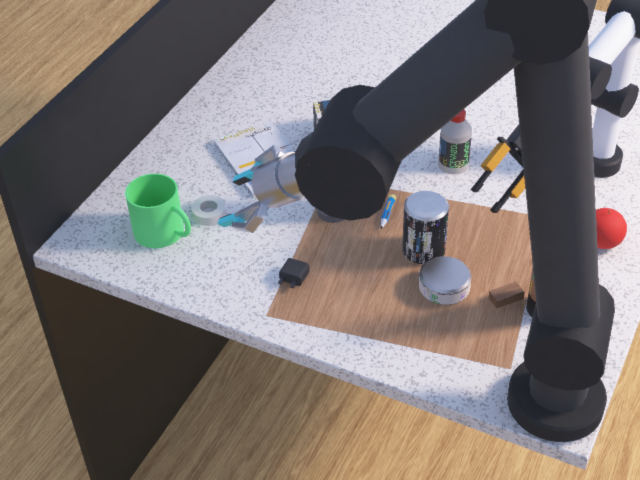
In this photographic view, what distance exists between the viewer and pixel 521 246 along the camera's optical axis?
1.84 meters

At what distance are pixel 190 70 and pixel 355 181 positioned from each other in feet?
3.47

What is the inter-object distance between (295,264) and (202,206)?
238 millimetres

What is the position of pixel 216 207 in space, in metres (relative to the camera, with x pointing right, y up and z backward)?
(-0.187, 0.059, -1.919)

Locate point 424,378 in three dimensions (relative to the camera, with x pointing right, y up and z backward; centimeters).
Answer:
(16.1, -21.3, -163.6)

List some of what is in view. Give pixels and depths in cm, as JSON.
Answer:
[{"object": "plug", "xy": [293, 272], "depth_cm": 177.2}, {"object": "mug", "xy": [156, 219], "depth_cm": 181.0}]

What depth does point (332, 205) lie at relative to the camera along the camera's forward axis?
1226 mm

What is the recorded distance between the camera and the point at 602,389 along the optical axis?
1.57 metres

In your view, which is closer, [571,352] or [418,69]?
[418,69]

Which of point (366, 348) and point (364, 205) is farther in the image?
point (366, 348)

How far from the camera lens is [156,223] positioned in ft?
5.96

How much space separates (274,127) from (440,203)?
45.3 centimetres

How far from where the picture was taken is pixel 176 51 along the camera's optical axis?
2092mm

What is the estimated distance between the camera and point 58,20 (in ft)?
12.75

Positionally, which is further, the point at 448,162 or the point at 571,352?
the point at 448,162

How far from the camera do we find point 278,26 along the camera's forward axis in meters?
2.35

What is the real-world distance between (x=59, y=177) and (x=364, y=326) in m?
0.60

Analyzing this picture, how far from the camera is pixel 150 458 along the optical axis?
2512 mm
